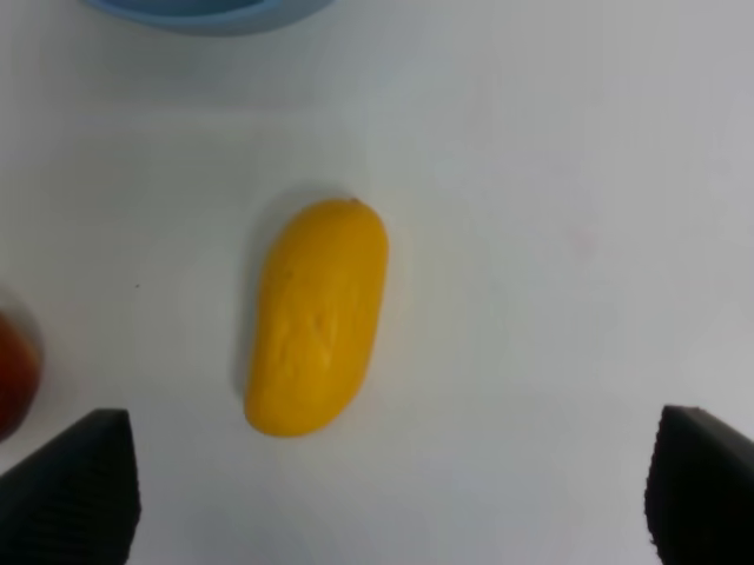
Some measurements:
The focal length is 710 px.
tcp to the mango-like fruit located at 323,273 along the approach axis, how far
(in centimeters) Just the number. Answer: 16.5
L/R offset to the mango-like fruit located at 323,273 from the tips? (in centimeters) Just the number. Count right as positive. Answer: -2.4
